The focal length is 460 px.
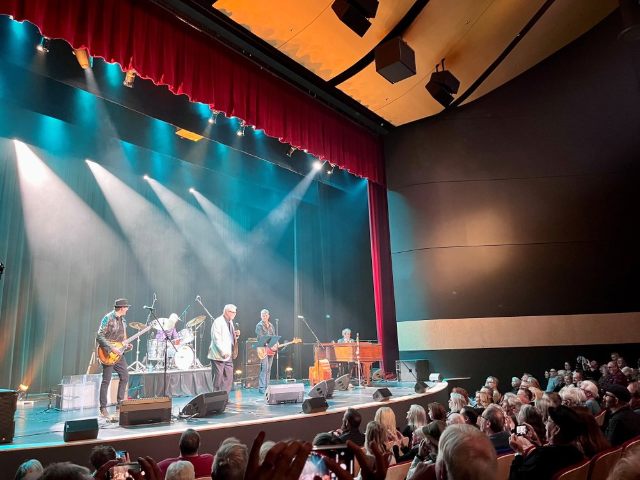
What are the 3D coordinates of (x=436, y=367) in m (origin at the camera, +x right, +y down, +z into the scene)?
(2.36, 2.57, 9.34)

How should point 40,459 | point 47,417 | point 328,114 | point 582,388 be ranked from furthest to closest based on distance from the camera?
point 328,114, point 47,417, point 582,388, point 40,459

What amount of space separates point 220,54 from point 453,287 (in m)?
6.23

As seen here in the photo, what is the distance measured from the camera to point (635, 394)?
167 inches

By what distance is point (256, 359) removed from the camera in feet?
34.8

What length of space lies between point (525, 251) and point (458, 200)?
170 centimetres

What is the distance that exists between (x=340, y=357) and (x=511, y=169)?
5.30 m

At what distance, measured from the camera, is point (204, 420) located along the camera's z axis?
5426 mm

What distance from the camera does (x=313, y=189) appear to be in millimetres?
12773

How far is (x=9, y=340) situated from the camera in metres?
8.75

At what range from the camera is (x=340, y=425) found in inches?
223

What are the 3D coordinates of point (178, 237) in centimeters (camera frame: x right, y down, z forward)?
(-368, -8, 1206)

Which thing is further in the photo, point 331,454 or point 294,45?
point 294,45

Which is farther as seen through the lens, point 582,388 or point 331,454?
point 582,388

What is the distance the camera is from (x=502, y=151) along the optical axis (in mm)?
9875

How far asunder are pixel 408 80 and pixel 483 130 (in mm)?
2372

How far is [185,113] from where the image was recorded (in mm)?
7480

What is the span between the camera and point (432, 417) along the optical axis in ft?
12.7

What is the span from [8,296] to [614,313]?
11.7 meters

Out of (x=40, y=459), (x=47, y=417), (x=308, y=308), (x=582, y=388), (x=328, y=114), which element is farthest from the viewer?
(x=308, y=308)

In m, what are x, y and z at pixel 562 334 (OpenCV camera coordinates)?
(4.71, 1.84, 9.00)

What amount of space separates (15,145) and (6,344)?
3876 millimetres

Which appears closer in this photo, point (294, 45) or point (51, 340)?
point (294, 45)
